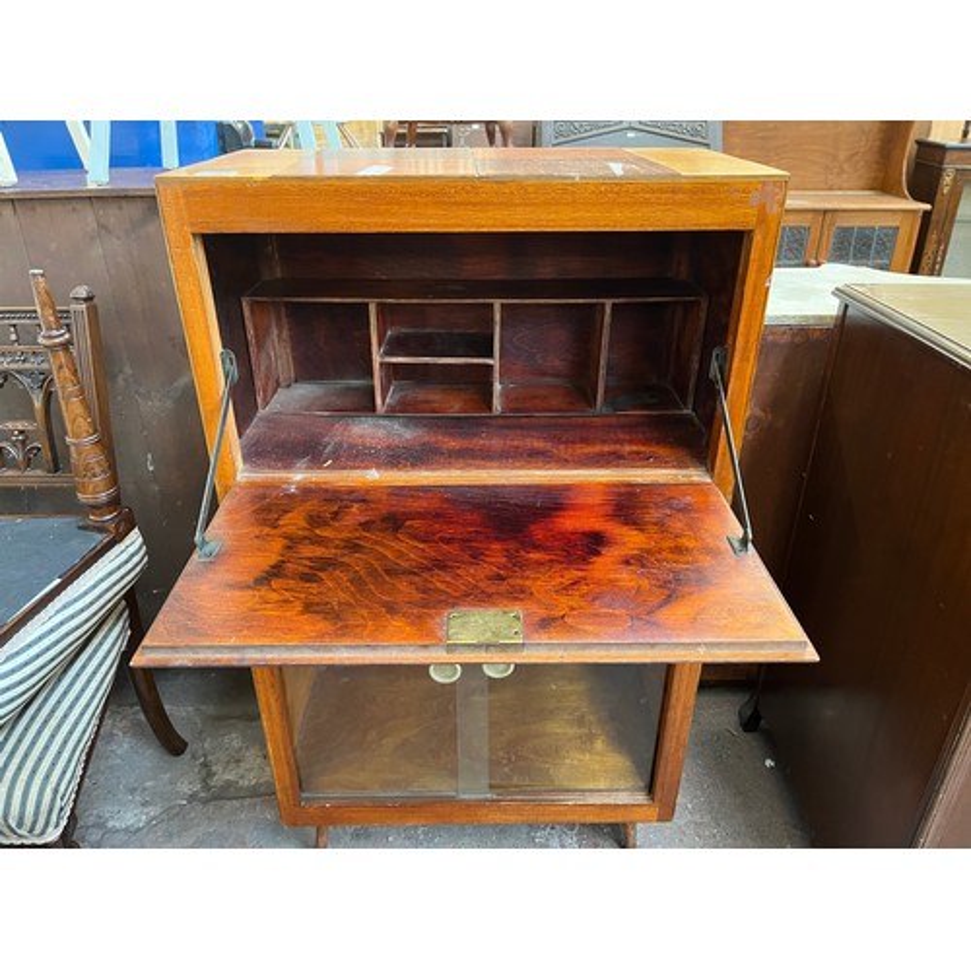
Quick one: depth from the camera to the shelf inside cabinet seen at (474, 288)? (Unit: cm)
about 147.0 cm
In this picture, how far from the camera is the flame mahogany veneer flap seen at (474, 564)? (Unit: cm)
about 122.8 cm
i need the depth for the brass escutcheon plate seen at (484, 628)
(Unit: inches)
about 44.7 in
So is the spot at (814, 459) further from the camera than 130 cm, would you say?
yes
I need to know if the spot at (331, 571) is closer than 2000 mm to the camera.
yes
